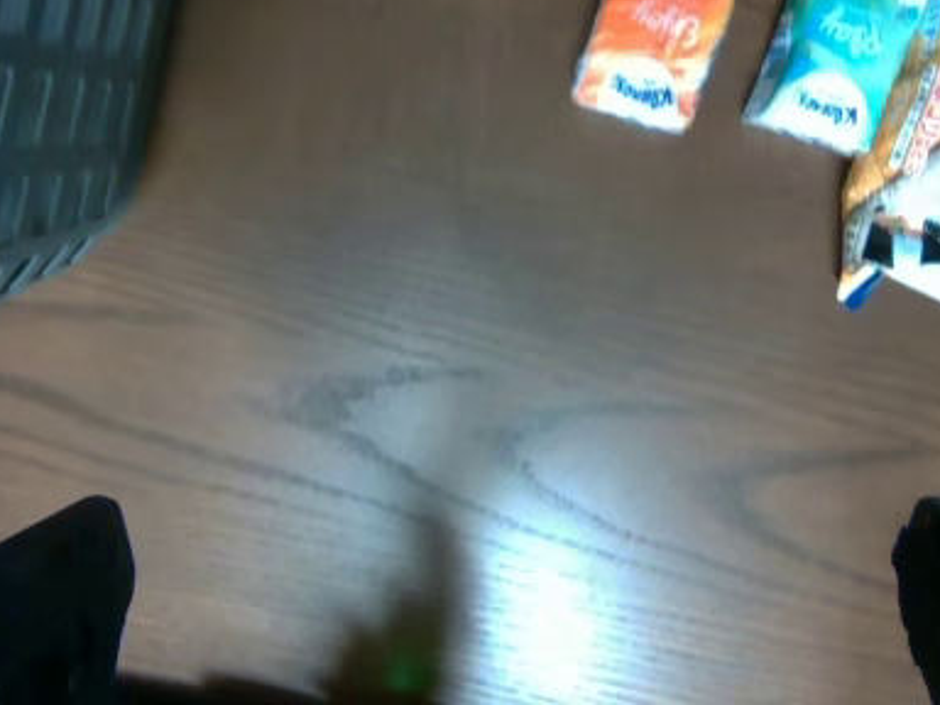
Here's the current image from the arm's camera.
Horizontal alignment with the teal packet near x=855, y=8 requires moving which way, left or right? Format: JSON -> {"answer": "right"}
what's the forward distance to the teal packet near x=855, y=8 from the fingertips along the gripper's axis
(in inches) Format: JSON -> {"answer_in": 10.6}
